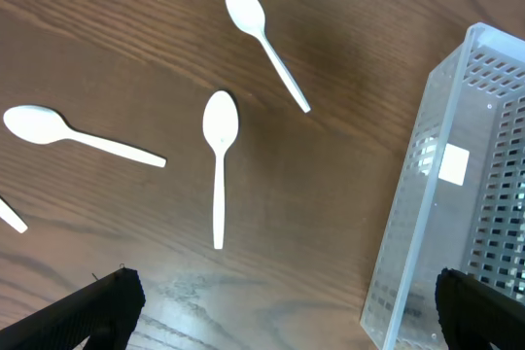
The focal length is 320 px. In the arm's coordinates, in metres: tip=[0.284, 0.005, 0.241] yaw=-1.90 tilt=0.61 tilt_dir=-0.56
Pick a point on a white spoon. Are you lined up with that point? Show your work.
White spoon: at (221, 122)
Going straight down, the gripper lands at: (247, 236)
Gap right in the picture ≈ -0.032 m
Gap up in the picture ≈ 0.123 m
Picture right, in the arm's axes = (cos(yaw), sin(yaw)) = (cos(-1.90), sin(-1.90)) = (-0.323, -0.946)
Picture up, in the arm's axes = (-sin(yaw), cos(yaw)) = (0.946, -0.323)
Move = gap right × picture right + gap up × picture up = -0.032 × (-0.323, -0.946) + 0.123 × (0.946, -0.323) = (0.127, -0.009) m
New position = tip + move = (0.284, 0.005) + (0.127, -0.009) = (0.411, -0.004) m
Length of the move = √(0.127² + (-0.009)²) = 0.127 m
Lined up (within 0.02 m)? 0.127 ≥ 0.02, so no
